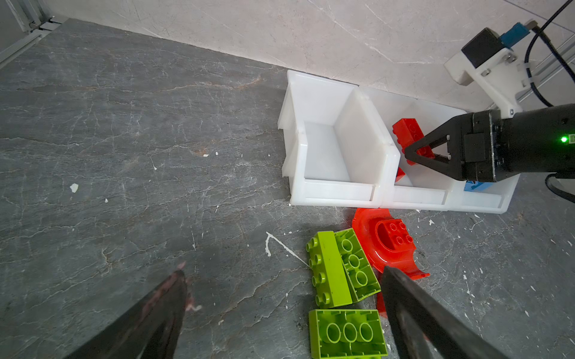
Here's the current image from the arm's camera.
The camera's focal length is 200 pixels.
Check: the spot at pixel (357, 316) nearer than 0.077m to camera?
No
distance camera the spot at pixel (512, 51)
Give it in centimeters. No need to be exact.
Roughly 20cm
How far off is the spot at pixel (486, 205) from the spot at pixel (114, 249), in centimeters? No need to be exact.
Roughly 48cm
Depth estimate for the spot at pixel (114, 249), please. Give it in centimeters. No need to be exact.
Roughly 18cm
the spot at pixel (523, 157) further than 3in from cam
Yes
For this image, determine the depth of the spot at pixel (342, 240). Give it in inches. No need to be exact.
Roughly 9in
